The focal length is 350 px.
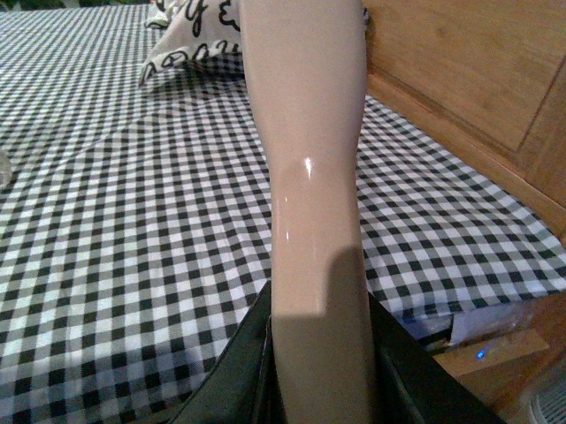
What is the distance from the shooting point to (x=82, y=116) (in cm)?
59.2

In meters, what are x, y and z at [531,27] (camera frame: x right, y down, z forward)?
(0.260, -0.197, 0.364)

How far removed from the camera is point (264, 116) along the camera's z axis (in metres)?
0.100

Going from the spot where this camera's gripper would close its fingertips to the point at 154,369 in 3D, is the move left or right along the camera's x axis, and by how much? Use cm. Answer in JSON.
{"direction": "left", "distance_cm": 10.4}

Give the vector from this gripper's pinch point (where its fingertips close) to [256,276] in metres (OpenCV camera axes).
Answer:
(-0.032, 0.031, 0.214)

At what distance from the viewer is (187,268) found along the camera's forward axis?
321mm

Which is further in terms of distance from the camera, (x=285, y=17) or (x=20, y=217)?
(x=20, y=217)

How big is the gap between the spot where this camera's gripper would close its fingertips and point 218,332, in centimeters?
19.9

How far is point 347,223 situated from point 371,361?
0.102ft

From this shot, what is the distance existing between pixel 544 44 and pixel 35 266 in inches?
21.27

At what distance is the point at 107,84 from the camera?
2.336ft

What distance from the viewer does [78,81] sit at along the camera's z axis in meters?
0.727

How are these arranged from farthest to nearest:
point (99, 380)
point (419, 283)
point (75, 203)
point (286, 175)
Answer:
point (75, 203) → point (419, 283) → point (99, 380) → point (286, 175)

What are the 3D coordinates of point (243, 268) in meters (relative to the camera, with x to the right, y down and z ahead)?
(-0.036, 0.047, 0.322)

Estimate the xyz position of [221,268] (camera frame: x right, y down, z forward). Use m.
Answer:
(-0.056, 0.048, 0.322)

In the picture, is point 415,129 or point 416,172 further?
point 415,129

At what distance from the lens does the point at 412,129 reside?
1.799 ft

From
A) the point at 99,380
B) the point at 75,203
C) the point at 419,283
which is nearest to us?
the point at 99,380

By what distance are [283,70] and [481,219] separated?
34.6 centimetres

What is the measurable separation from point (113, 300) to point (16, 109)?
53.6 cm

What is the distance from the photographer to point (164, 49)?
634mm

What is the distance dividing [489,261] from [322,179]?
313mm

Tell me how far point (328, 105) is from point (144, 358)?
0.247 metres

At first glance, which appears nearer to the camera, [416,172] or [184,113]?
[416,172]

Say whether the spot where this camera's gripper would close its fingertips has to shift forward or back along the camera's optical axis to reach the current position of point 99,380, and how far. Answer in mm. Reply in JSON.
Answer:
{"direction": "forward", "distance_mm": 155}

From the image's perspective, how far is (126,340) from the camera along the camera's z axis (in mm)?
270

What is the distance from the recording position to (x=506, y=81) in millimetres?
401
